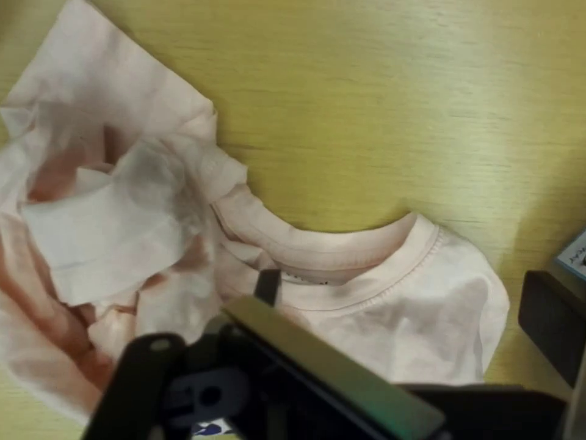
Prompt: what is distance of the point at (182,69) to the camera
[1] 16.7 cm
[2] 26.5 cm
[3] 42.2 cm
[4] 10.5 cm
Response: [2] 26.5 cm

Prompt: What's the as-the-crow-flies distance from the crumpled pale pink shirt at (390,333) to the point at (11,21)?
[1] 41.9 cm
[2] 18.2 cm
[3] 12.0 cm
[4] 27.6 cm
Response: [4] 27.6 cm

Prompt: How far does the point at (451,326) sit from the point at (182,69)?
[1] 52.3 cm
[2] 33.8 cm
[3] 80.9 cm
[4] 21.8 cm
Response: [4] 21.8 cm

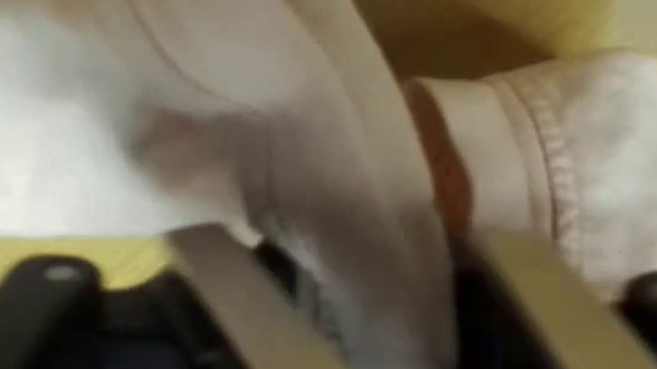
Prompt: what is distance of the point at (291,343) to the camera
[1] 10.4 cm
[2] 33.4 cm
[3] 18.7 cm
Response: [1] 10.4 cm

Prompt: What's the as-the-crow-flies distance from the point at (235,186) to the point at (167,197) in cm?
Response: 1.1 cm.

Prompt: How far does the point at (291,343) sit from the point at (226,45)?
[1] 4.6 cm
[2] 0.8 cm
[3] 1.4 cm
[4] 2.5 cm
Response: [1] 4.6 cm

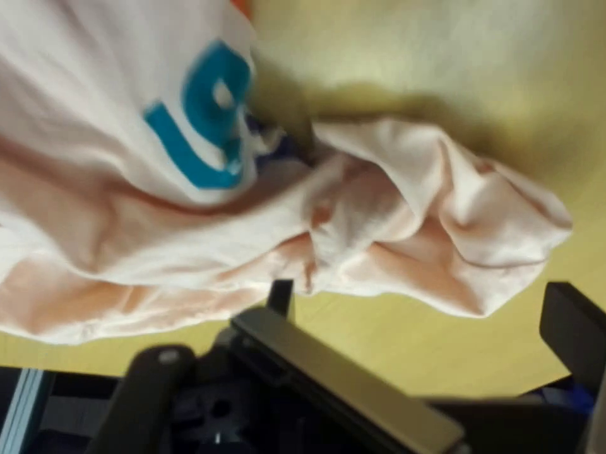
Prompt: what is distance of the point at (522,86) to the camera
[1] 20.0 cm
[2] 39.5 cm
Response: [1] 20.0 cm

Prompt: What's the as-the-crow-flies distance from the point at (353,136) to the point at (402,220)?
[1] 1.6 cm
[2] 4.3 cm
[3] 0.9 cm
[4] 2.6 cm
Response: [2] 4.3 cm

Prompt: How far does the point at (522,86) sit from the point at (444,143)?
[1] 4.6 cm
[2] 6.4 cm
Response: [1] 4.6 cm

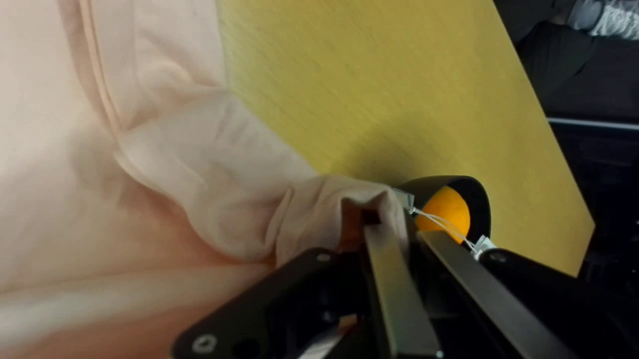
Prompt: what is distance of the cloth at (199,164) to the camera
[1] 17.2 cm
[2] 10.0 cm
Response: [1] 17.2 cm

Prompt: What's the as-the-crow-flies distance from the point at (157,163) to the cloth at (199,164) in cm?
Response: 1.8 cm.

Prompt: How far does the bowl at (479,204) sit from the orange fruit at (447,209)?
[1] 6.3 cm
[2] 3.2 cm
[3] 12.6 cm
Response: [1] 6.3 cm

